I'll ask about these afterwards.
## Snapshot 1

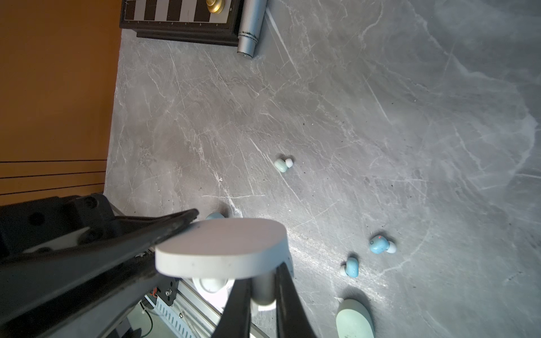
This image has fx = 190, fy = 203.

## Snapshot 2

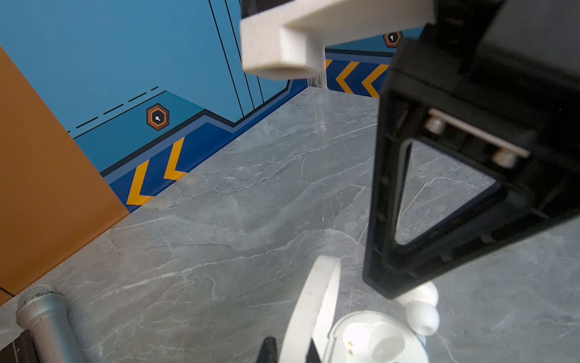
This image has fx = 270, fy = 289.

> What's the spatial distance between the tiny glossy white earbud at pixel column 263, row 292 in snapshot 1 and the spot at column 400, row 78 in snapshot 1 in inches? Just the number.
9.9
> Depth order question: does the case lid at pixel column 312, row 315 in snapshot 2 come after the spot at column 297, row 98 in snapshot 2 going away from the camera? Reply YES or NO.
NO
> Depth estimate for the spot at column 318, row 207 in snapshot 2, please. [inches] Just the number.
16.6
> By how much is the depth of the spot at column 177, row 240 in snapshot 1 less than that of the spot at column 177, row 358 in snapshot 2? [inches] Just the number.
8.2
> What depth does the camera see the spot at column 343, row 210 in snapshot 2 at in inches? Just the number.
16.1
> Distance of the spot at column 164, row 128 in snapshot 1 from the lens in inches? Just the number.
16.2
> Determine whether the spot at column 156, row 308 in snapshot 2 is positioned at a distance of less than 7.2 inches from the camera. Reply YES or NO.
NO
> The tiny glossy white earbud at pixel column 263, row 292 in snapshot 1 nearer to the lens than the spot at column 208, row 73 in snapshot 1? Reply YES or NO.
YES
